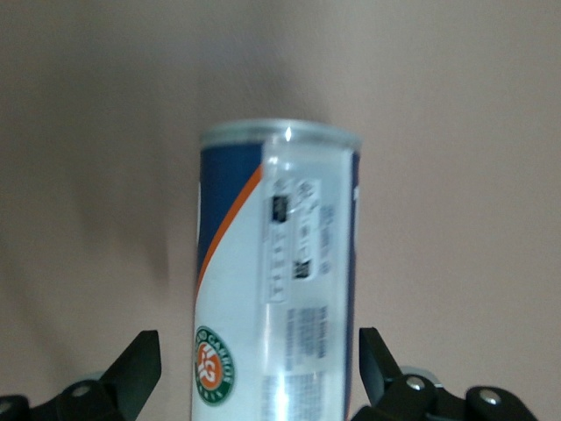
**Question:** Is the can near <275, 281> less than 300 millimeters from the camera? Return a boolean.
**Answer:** true

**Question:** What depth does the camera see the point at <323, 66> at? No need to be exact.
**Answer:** Maybe 200 millimeters.

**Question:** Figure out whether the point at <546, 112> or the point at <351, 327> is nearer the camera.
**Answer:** The closer one is the point at <351, 327>.

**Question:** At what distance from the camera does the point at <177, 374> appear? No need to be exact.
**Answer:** That's 187 millimeters.

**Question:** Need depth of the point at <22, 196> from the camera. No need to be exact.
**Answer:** Roughly 185 millimeters.

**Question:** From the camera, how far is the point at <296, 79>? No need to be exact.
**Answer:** Roughly 199 millimeters from the viewpoint.

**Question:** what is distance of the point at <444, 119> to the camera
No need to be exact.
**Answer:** I'd say 207 millimeters.

